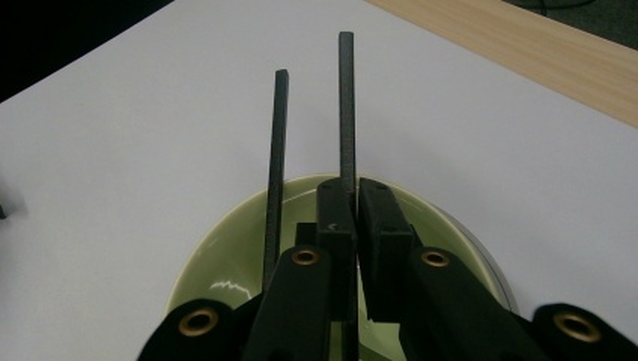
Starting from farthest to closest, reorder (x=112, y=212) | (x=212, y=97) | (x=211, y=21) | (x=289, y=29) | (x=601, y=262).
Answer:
1. (x=211, y=21)
2. (x=289, y=29)
3. (x=212, y=97)
4. (x=112, y=212)
5. (x=601, y=262)

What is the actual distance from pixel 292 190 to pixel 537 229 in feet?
0.482

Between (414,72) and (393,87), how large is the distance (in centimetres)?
2.2

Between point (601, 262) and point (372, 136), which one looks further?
point (372, 136)

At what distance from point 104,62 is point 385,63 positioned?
0.925ft

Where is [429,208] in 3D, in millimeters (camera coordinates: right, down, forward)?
(44, 11, 129)

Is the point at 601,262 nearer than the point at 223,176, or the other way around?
the point at 601,262

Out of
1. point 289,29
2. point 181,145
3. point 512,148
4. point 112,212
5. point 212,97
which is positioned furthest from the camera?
point 289,29

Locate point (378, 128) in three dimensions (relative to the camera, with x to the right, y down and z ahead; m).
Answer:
(0.044, -0.038, 0.239)

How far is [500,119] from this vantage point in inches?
8.92

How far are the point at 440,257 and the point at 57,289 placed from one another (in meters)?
0.252

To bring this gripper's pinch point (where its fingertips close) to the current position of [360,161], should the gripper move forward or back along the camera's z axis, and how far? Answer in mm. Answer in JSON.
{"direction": "forward", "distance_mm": 116}

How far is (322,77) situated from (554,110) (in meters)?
0.171

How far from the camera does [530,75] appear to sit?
27.1 centimetres

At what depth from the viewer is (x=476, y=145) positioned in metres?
0.220

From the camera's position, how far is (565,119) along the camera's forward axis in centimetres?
21.9

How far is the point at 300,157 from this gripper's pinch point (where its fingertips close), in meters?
0.129

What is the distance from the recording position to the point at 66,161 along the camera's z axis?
0.889ft

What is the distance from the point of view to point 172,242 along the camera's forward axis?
218 mm

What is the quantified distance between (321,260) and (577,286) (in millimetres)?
172

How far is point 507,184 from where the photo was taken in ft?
0.666

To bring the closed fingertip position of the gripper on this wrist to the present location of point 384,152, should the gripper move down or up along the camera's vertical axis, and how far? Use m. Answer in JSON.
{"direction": "up", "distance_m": 0.026}

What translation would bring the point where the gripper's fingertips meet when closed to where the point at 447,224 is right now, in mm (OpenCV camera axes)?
(41, 11, 13)

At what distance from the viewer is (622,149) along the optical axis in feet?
0.662

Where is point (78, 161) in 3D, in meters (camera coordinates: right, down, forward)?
(-0.198, -0.015, 0.269)

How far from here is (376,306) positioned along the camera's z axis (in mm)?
76

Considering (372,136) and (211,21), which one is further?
(211,21)
